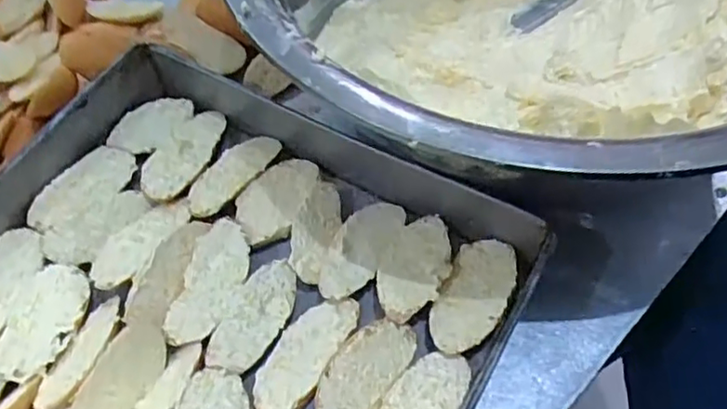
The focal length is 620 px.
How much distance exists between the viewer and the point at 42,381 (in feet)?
1.316

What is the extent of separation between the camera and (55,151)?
0.465 m

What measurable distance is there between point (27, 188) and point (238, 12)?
0.217 meters

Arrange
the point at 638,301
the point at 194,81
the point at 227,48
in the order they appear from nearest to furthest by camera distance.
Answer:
the point at 638,301, the point at 194,81, the point at 227,48

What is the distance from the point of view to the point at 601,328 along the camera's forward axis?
1.394ft

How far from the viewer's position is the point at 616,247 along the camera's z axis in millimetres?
442

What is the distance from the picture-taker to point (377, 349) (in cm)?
39.8

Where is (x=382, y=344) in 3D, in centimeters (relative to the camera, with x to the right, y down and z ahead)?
(1.2, 9.1, 40.0)

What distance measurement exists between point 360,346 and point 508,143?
165 millimetres

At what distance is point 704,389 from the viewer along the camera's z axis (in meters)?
0.456

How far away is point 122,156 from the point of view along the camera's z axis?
0.488 meters

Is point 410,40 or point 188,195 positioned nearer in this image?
point 188,195

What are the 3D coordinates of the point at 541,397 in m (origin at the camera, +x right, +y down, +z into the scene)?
(0.116, 0.126, 0.402)

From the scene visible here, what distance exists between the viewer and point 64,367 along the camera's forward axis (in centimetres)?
40.2

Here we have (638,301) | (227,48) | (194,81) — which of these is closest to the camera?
(638,301)

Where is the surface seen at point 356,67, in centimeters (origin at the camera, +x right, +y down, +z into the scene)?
(-0.5, -10.8, 48.3)

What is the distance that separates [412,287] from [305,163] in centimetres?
13.6

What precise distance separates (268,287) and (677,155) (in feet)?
0.867

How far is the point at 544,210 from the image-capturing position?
0.448 m

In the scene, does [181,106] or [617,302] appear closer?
[617,302]

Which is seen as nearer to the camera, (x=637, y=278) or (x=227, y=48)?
(x=637, y=278)

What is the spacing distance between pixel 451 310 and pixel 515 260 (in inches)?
2.21

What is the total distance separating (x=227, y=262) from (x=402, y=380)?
5.76 inches
